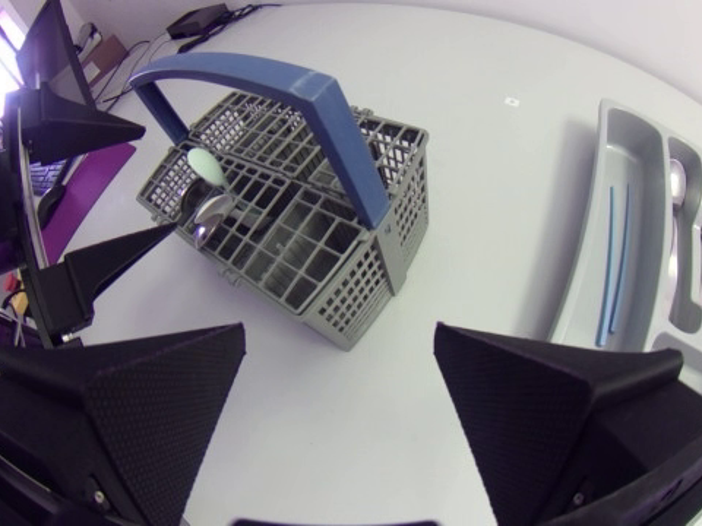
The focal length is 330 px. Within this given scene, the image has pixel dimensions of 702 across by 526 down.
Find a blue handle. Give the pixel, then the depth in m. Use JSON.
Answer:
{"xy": [313, 103], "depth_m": 0.112}

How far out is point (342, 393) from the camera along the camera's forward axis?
263 millimetres

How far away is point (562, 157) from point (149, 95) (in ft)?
1.374

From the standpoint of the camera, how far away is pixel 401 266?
258 millimetres

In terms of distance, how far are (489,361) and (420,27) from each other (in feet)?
2.025

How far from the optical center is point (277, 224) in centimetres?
19.6

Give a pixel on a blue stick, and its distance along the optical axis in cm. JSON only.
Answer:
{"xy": [612, 263], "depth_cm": 24.4}

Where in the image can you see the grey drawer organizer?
(628, 146)

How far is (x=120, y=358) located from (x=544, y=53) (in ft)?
1.993

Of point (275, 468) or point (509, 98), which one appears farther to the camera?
point (509, 98)

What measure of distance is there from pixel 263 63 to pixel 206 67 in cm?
3.5

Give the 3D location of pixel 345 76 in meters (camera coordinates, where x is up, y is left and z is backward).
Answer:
(0.283, 0.007, -0.451)

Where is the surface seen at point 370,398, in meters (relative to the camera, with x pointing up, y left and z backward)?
(-0.111, -0.016, -0.256)

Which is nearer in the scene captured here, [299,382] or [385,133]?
[385,133]

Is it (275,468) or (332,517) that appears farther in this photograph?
(275,468)

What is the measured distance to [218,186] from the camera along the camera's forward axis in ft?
0.662

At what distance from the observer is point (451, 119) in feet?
1.196

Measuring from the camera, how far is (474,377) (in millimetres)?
81

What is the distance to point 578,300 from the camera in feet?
0.792

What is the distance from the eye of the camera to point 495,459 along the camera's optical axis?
6.8 cm
